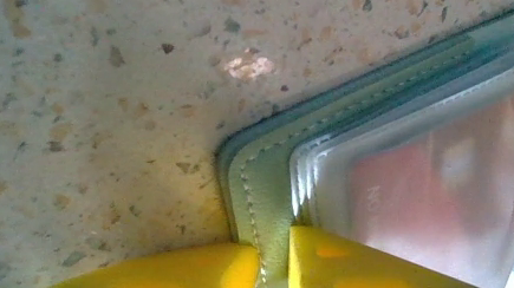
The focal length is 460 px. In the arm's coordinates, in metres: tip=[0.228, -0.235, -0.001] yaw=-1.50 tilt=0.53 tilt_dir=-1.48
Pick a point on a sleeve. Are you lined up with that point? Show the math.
Sleeve: at (430, 188)
Going straight down, the gripper lands at: (259, 248)
Gap right in the picture ≈ 0.034 m
Gap up in the picture ≈ 0.010 m
Picture right, in the arm's axes = (cos(yaw), sin(yaw)) = (cos(-1.50), sin(-1.50)) = (0.071, -0.997)
Picture up, in the arm's axes = (-sin(yaw), cos(yaw)) = (0.997, 0.071)
Move = gap right × picture right + gap up × picture up = 0.034 × (0.071, -0.997) + 0.010 × (0.997, 0.071) = (0.012, -0.033) m
New position = tip + move = (0.228, -0.235) + (0.012, -0.033) = (0.240, -0.268) m
Distance to move = √(0.012² + (-0.033)²) = 0.035 m
Lined up (within 0.02 m)? 0.035 ≥ 0.02, so no
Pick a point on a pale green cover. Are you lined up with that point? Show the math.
Pale green cover: at (259, 188)
Going straight down, the gripper lands at: (259, 248)
Gap right in the picture ≈ -0.003 m
Gap up in the picture ≈ 0.020 m
Picture right, in the arm's axes = (cos(yaw), sin(yaw)) = (cos(-1.50), sin(-1.50)) = (0.071, -0.997)
Picture up, in the arm's axes = (-sin(yaw), cos(yaw)) = (0.997, 0.071)
Move = gap right × picture right + gap up × picture up = -0.003 × (0.071, -0.997) + 0.020 × (0.997, 0.071) = (0.020, 0.004) m
New position = tip + move = (0.228, -0.235) + (0.020, 0.004) = (0.248, -0.231) m
Distance to move = √(0.020² + 0.004²) = 0.02040 m
Lined up (within 0.02 m)? 0.02040 ≥ 0.02, so no
